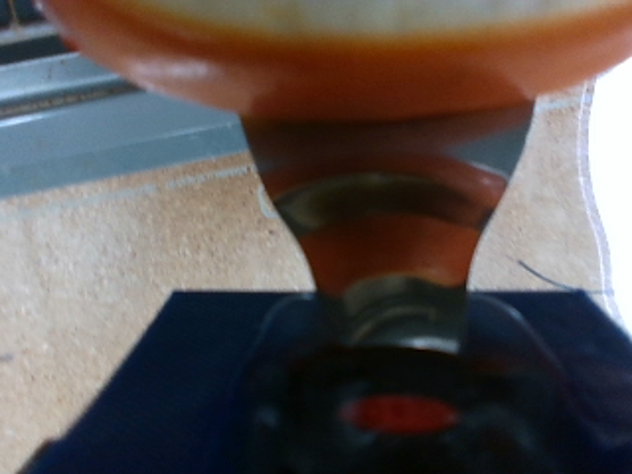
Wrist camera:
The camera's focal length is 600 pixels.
Prompt: Report the depth value at pixel (253, 249).
Response: The z-distance from the camera to pixel (253, 249) is 24.8 cm.

Prompt: distance camera pixel (78, 95)
Response: By my estimate, pixel (78, 95) is 16.1 cm from the camera.

Prompt: Report the depth value at pixel (589, 99).
Response: Pixel (589, 99) has a depth from the camera of 25.5 cm.

Prompt: Less than 9.7 cm from the camera: is that where pixel (40, 253) is? Reply YES or NO.
Response: NO.

Prompt: Which of pixel (58, 340) and pixel (87, 174) is at the front, depth-wise?
Response: Pixel (58, 340) and pixel (87, 174) differ in depth, and the closer of them is pixel (87, 174).

Prompt: Camera distance of pixel (117, 257)?
Response: By my estimate, pixel (117, 257) is 24.3 cm from the camera.

